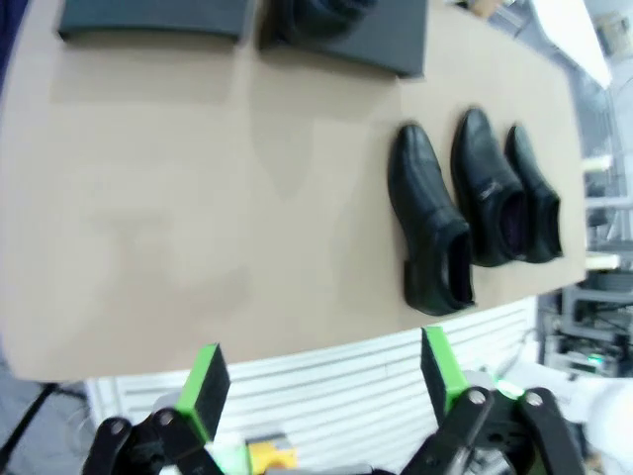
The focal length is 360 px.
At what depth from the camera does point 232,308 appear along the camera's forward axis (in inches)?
15.66

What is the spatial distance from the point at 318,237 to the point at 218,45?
0.274 meters

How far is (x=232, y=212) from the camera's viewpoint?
1.302 feet

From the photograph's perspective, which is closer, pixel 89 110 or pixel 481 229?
pixel 89 110

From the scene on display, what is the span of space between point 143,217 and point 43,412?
1.277 m

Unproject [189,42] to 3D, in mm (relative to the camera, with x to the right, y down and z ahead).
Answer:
(-157, -244, 365)

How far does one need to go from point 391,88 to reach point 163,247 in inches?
15.09

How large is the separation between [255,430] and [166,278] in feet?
1.124

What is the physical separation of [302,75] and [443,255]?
29.0cm

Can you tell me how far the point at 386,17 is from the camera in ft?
1.295

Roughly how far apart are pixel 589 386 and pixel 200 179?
87.4 cm

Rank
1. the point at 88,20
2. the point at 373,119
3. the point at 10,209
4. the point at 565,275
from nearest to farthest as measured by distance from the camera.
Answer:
the point at 88,20 → the point at 10,209 → the point at 373,119 → the point at 565,275

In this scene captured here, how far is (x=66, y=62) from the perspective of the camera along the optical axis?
0.302 metres

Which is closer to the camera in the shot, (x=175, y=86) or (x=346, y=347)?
(x=175, y=86)

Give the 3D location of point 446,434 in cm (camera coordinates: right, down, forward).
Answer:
(3.3, 4.9, 7.9)

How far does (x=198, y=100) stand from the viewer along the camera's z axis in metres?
0.375

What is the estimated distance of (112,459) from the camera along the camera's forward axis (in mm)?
75

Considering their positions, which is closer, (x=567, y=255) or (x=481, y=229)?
(x=481, y=229)

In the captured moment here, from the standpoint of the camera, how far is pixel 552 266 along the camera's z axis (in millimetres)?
690

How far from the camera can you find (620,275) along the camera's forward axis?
1.908 m

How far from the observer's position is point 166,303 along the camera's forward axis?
1.200ft

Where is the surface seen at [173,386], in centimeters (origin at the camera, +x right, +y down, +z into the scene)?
(-22.7, 22.2, 49.6)

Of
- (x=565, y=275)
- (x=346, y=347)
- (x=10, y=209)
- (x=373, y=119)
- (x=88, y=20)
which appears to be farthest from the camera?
(x=565, y=275)
